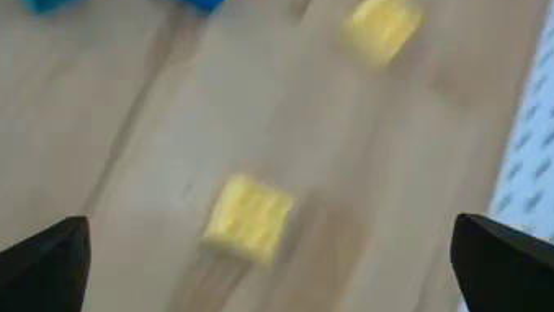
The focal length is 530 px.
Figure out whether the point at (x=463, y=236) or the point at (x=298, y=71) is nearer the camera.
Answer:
The point at (x=463, y=236)
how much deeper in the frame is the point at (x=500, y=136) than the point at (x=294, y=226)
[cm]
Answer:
About 5.8 cm
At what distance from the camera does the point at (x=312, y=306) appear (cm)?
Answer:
About 28.5 cm
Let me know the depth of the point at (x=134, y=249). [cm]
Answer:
About 25.3 cm
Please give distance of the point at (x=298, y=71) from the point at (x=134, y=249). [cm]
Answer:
About 13.0 cm
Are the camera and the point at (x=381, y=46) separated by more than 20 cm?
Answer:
Yes
